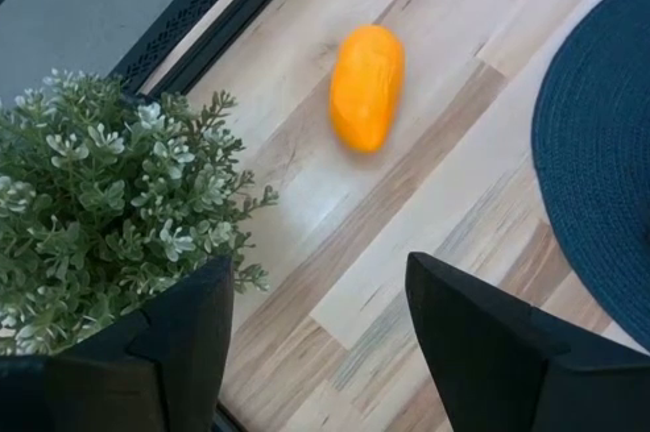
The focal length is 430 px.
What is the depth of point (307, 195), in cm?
38.3
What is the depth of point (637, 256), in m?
0.330
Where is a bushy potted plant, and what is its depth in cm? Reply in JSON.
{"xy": [107, 202], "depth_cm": 19.8}
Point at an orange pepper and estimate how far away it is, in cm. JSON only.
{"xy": [368, 77], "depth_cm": 34.3}
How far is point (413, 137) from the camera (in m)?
0.377
